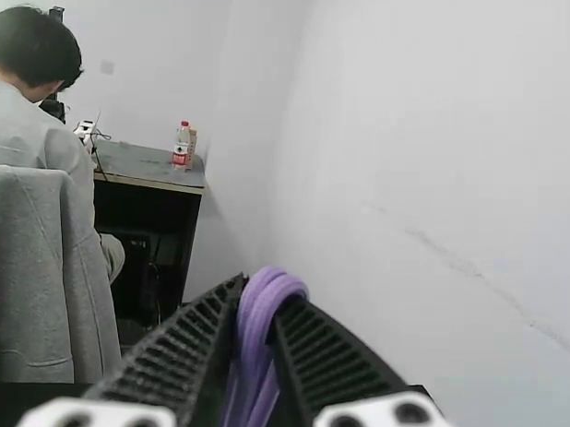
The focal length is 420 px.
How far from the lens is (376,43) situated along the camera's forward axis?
3.409 feet

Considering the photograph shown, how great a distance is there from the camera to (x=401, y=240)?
0.836 m

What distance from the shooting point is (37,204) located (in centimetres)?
68.2

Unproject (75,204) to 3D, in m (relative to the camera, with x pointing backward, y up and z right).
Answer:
(-0.735, 0.016, -0.369)

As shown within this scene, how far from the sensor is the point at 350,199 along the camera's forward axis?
1087mm

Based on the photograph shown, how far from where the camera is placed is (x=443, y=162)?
28.96 inches

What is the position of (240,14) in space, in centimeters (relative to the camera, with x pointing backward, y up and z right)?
(-179.1, 85.4, -19.2)

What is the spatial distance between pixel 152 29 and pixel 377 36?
1.287 meters

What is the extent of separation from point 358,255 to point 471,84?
0.466 metres

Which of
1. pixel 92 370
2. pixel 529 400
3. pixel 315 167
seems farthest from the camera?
pixel 315 167

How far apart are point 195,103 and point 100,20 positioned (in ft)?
1.765

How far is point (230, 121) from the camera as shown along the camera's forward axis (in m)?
1.910

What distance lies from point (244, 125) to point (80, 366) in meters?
1.324

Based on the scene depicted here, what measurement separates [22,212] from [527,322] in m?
0.759

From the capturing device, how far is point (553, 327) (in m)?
0.502

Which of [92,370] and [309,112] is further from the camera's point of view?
[309,112]

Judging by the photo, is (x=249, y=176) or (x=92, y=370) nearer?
(x=92, y=370)

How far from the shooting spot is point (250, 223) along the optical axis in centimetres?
200.0

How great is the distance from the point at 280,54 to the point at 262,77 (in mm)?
125

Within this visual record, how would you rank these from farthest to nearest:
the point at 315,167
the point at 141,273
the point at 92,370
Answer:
the point at 141,273 > the point at 315,167 > the point at 92,370

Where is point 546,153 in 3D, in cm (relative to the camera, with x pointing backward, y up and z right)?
(-53.7, 7.6, 33.3)

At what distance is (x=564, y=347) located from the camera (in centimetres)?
48.6

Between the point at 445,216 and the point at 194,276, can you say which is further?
the point at 194,276
